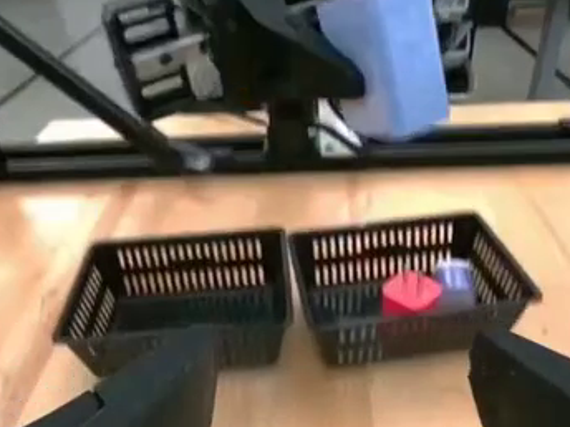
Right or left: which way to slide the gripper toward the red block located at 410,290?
I'd say right.
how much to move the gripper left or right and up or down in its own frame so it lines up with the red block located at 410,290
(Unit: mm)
Aligning the claw with the red block located at 410,290 in the gripper's frame takes 70 millimeters to the right and 95 millimeters down.
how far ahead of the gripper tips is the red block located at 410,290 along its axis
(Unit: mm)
Estimated 235 millimeters.
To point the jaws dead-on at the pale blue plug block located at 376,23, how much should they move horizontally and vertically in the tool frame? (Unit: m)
Move 0.020 meters to the right and 0.065 meters up.
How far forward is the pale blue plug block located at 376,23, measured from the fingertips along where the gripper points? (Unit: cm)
Approx. 10.9 centimeters.
